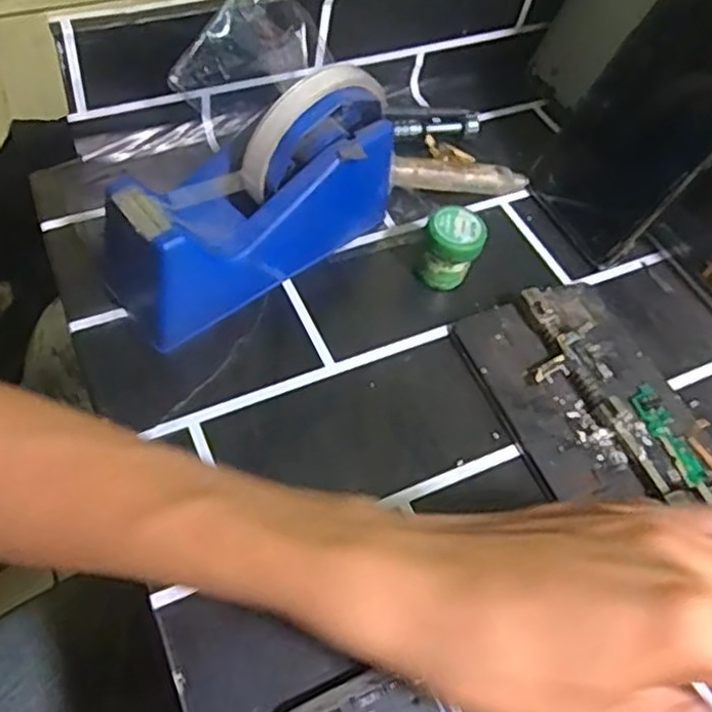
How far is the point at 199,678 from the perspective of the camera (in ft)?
0.963

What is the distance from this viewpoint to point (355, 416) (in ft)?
1.188

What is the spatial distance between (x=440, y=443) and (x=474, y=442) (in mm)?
16

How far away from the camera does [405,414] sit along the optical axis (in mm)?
367

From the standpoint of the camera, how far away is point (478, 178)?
43.6 cm

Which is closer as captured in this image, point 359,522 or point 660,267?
point 359,522

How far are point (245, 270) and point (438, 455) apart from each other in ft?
0.428

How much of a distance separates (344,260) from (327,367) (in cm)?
7.3

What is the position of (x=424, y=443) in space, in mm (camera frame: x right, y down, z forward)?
(31, 40, 361)

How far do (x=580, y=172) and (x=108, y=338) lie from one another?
290 millimetres

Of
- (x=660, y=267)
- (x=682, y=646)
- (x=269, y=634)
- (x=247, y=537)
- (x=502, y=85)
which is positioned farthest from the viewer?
(x=502, y=85)

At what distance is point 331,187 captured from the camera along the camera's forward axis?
1.168 feet

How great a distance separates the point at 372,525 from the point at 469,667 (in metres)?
0.047

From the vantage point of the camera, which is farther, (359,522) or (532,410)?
(532,410)

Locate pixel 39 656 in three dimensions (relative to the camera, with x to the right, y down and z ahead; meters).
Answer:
(-0.219, 0.203, 0.502)

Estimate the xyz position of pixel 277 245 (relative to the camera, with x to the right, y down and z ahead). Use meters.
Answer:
(-0.041, -0.057, 0.361)

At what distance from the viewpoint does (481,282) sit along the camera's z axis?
42.8 centimetres

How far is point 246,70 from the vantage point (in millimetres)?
411

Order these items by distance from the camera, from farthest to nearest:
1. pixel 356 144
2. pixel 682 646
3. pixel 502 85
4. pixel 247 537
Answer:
pixel 502 85
pixel 356 144
pixel 247 537
pixel 682 646

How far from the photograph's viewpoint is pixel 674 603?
0.216 meters

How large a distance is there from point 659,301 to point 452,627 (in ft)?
0.913

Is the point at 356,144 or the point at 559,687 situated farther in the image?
the point at 356,144

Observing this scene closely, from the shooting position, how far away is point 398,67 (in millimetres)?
469
